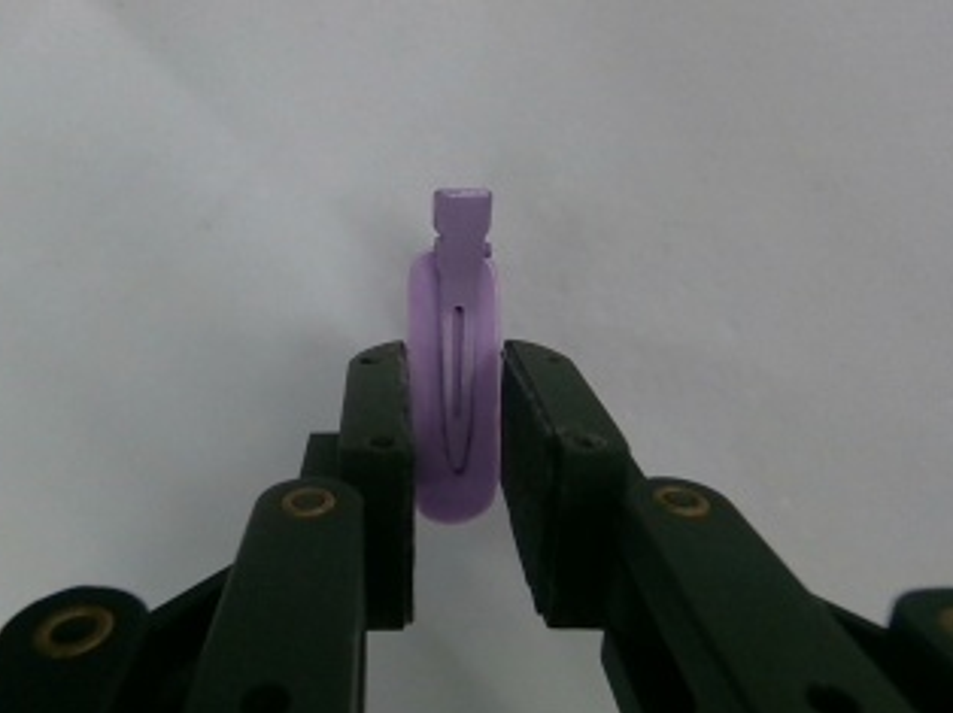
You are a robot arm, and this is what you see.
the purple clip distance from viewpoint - 0.094m
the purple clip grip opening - 0.013m
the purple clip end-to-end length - 0.047m
